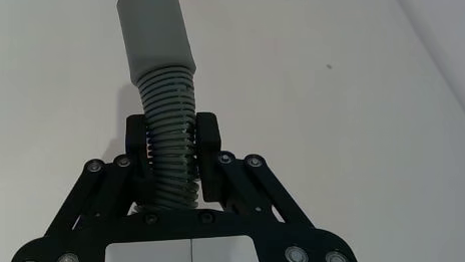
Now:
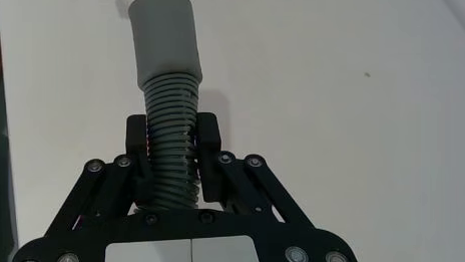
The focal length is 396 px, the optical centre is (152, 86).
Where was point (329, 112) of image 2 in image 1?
[294, 100]
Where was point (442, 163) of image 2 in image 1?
[391, 149]
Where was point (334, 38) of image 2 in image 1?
[300, 31]
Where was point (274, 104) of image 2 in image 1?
[243, 91]
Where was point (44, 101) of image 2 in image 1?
[17, 79]
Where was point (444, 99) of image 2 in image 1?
[395, 92]
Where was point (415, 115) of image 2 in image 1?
[370, 106]
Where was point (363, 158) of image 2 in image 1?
[323, 143]
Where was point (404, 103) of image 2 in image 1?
[361, 95]
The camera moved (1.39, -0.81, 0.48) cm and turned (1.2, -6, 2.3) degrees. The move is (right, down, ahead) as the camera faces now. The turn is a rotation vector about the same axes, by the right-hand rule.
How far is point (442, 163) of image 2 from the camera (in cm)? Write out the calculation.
Same point in image 1: (391, 149)
Lens distortion: small
Corrected for the turn = (391, 149) rotated by (-1.2, 6, -2.3) degrees = (455, 151)
Disparity in x = 455 − 442 = 13 px
Pixels from centre = 455 − 152 = 303 px
Depth = (focal length × move right − pixels from centre × move ahead) ÷ disparity = (396 × 1.39 − 303 × 0.48) ÷ 13 = (550.44 − 145.44) ÷ 13 = 405 ÷ 13 = 31.2 cm
